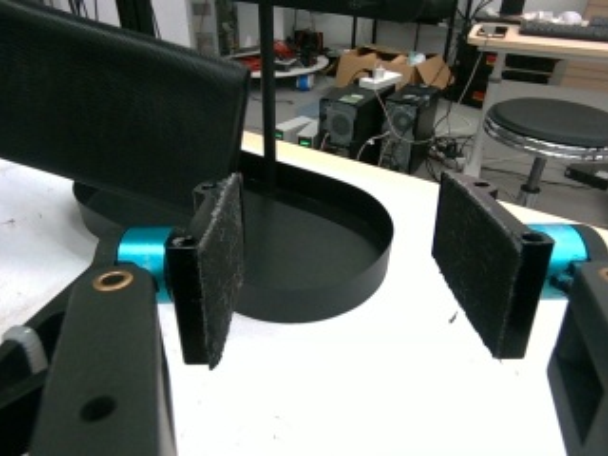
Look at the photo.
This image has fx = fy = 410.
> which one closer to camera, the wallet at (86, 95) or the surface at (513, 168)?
The wallet at (86, 95).
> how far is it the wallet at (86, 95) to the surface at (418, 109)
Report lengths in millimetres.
1589 millimetres.
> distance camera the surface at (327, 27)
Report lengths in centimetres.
329.4 centimetres.
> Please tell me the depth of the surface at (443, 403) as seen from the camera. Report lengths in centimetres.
22.4 centimetres.
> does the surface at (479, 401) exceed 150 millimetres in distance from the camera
Yep.
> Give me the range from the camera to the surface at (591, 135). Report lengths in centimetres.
87.1 centimetres.
